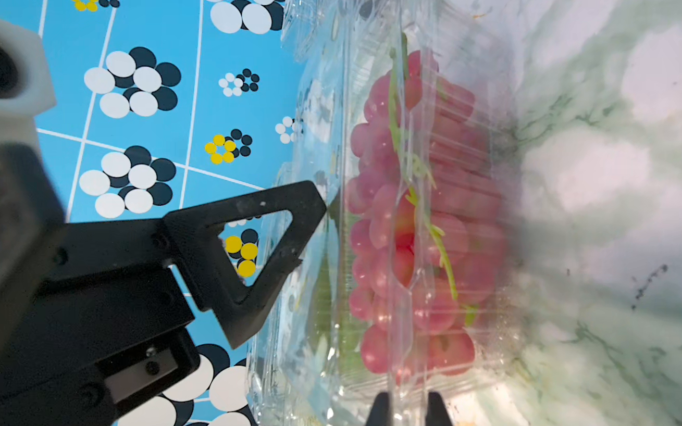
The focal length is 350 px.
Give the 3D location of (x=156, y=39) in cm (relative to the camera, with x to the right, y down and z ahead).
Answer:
(-28.3, -25.6, 60.5)

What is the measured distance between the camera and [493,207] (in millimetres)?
140

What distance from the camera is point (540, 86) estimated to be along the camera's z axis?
130mm

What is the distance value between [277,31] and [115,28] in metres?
0.238

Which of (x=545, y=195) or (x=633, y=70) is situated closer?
(x=633, y=70)

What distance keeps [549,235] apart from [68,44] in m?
0.693

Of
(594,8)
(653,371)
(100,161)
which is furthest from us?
(100,161)

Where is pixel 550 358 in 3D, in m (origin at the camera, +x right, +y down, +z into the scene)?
(0.073, 0.047, 0.111)

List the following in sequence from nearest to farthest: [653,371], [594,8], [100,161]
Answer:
[653,371] → [594,8] → [100,161]

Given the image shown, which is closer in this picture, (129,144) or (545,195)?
(545,195)

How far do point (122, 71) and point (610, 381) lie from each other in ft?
2.281

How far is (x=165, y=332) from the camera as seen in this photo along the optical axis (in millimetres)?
161

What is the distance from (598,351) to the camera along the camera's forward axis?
0.095 meters

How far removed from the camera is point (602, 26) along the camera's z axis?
10.7 centimetres

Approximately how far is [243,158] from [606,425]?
633 mm

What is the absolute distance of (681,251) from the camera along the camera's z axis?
0.078m

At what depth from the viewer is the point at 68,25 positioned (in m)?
0.574

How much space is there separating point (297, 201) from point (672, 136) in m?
0.131

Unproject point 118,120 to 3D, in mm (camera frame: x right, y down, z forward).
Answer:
(-334, -134, 601)

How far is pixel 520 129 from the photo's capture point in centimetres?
13.7

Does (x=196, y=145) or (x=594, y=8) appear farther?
(x=196, y=145)

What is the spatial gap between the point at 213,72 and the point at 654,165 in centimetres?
65.5

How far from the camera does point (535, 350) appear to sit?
117mm
